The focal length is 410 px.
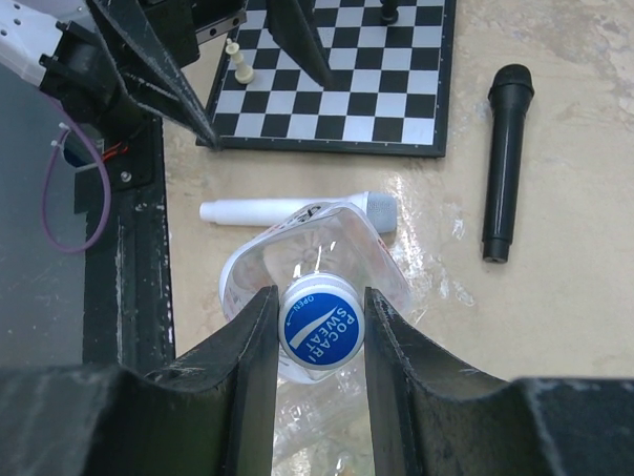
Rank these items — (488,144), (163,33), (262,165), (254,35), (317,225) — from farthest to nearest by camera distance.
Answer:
(254,35) > (262,165) > (488,144) > (163,33) > (317,225)

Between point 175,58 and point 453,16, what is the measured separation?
1.329 feet

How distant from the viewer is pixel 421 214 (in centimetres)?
47.0

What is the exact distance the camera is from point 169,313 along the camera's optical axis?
0.48 m

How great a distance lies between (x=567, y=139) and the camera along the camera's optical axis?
47.0cm

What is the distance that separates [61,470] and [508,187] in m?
0.46

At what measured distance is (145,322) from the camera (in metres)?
0.48

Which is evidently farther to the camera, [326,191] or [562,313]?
[326,191]

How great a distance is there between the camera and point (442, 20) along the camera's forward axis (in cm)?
53.6

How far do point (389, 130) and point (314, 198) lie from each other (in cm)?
12.0

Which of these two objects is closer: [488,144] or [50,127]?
[488,144]

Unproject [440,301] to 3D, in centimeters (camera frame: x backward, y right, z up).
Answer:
(-43.3, 13.1, -6.7)

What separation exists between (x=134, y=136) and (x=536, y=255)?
0.53 m

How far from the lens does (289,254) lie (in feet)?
0.59

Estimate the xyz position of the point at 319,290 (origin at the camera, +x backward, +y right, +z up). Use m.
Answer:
(-0.131, 0.001, -0.017)

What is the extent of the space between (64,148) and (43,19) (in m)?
0.20

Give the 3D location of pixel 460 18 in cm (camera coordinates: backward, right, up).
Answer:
(-55.8, 19.5, 29.8)

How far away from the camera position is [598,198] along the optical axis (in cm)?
43.9

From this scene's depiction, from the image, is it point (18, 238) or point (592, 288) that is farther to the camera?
point (18, 238)

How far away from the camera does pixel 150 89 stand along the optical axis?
269mm

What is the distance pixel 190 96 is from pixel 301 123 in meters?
0.28

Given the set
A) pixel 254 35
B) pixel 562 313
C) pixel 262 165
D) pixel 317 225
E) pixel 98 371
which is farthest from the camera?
pixel 254 35

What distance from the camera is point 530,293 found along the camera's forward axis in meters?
0.42
